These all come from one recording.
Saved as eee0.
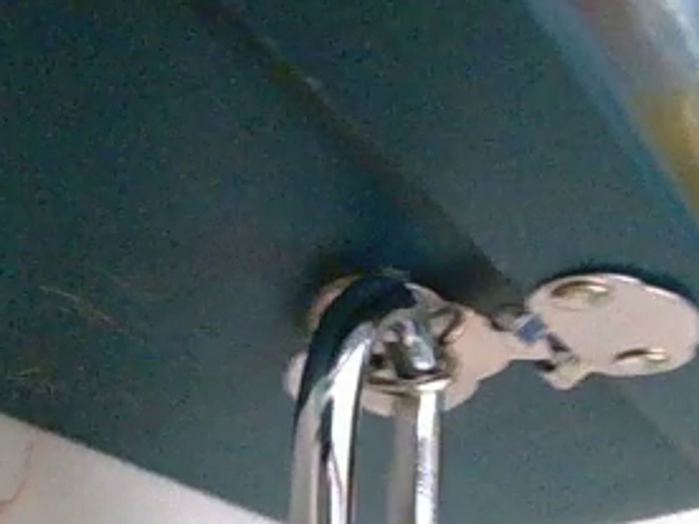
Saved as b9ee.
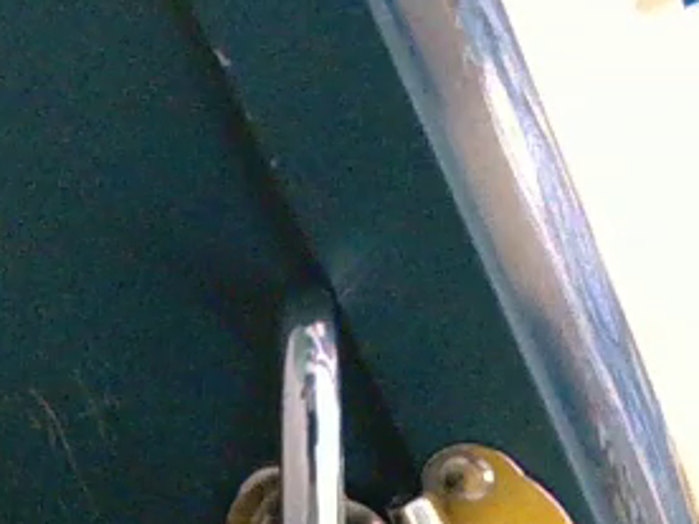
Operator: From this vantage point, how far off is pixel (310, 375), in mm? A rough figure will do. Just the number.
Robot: 78
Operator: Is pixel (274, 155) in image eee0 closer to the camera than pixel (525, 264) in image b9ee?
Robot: yes
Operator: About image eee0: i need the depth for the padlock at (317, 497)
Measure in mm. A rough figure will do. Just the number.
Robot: 78
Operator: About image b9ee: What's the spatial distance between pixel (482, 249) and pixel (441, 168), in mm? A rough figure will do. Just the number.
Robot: 8
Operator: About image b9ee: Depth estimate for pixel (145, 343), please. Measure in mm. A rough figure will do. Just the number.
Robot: 98
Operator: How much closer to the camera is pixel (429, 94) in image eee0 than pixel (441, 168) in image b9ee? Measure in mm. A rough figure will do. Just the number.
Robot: 20
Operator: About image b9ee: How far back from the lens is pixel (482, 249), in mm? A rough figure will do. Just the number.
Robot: 88
